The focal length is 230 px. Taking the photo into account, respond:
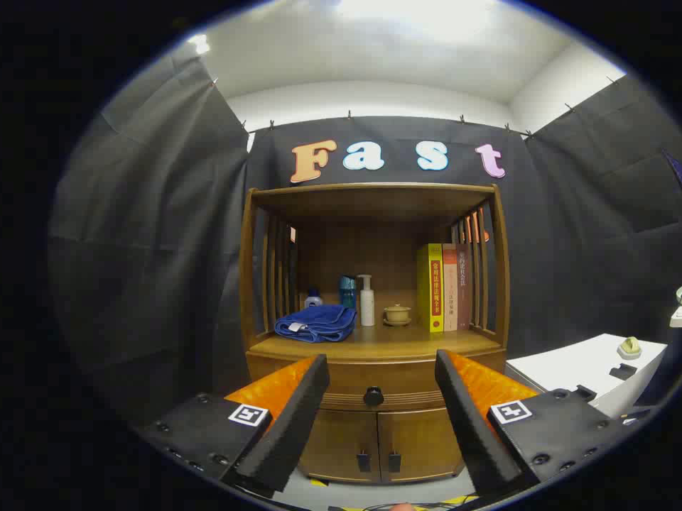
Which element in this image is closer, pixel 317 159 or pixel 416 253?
pixel 416 253

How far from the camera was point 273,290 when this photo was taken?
2.152ft

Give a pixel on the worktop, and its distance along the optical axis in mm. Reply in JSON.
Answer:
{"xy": [377, 345], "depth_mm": 524}

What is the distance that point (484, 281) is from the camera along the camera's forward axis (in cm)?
50.8

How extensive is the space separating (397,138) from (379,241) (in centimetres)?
110.0

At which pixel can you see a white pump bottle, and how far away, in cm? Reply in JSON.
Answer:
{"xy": [366, 301], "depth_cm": 77.8}

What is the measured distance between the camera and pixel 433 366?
0.398 m

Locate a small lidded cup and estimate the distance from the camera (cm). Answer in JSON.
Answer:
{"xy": [397, 315], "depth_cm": 72.4}

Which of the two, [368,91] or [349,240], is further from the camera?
[368,91]

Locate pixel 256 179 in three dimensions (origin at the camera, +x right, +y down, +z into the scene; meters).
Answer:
(-0.611, -0.605, 1.479)

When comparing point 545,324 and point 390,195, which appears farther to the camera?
point 545,324

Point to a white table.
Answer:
(575, 365)

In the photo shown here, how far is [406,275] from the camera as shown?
2.685 ft

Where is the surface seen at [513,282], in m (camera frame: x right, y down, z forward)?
(0.994, 0.178, 1.080)

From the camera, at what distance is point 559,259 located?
1034 mm

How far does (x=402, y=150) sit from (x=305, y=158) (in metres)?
0.673

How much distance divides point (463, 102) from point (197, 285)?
8.896 ft

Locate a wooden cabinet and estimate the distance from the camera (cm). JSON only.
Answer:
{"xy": [374, 397], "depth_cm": 37.9}

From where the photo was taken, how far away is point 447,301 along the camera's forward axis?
1.972ft

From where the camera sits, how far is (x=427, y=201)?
58.6 cm

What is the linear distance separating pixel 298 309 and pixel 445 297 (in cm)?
51.8

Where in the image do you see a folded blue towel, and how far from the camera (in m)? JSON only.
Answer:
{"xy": [315, 322], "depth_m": 0.586}

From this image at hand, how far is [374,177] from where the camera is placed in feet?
4.578
